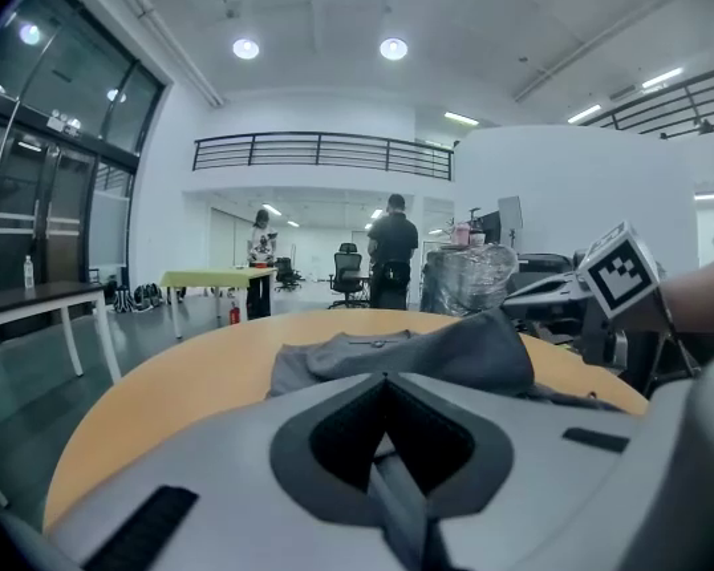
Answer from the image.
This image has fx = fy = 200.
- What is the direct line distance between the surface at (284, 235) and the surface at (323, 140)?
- 15.4 ft.
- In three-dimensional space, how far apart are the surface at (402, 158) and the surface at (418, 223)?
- 5.1 ft.
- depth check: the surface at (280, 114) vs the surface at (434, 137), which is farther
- The surface at (434, 137).
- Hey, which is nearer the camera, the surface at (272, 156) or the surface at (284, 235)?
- The surface at (272, 156).
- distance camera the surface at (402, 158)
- 12.8 ft.
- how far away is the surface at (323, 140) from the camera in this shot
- 12.3 ft.
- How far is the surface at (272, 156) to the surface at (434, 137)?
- 15.1 ft.
